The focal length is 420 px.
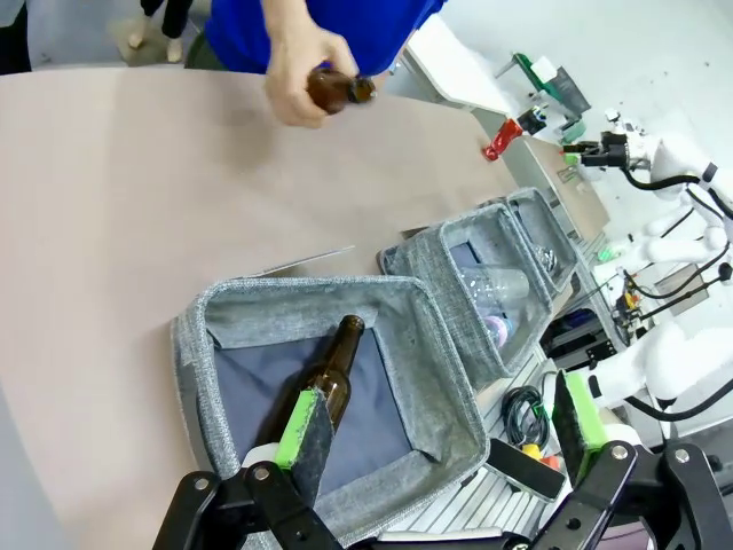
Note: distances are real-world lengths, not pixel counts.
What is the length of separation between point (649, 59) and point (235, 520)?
132.49 inches

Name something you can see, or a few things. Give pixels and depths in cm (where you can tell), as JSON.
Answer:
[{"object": "Bottle basket", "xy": [299, 291], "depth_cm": 37.0}, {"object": "brown glass bottle", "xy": [328, 372]}]

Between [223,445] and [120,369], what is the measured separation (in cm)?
12.2

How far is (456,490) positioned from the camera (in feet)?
2.18

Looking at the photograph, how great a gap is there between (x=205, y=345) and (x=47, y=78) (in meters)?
0.37

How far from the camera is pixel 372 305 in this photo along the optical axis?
1.618 ft

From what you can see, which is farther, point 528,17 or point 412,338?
point 528,17

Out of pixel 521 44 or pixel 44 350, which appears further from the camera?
pixel 521 44

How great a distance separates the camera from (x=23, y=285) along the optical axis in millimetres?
259

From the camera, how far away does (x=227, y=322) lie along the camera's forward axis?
367mm

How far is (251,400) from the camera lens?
0.36 metres

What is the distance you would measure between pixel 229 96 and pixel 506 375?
0.52 m

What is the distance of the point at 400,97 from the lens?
2.814 ft

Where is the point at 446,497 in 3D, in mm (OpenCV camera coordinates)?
(138, 375, 645)

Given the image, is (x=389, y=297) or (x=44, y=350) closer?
(x=44, y=350)

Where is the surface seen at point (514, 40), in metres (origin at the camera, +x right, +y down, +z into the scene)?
(1.088, -1.765, 2.563)

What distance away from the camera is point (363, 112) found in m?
0.72

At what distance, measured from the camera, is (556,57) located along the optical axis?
261.3cm
